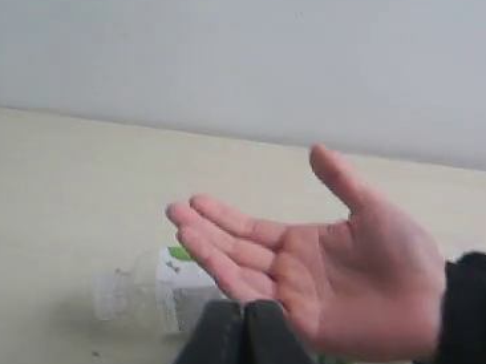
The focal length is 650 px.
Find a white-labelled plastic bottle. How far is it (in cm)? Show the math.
Location: (162, 295)
Endpoints: (137, 259), (173, 332)
Size in pixels = √((173 - 137)² + (332 - 259)²) = 81 px
Actual size ≈ 6.9 cm
Distance from the camera = focal length · actual size / size in pixels = 650 · 6.9 / 81 = 55.4 cm
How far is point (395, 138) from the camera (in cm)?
79.2
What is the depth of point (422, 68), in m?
0.730
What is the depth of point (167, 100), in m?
0.878
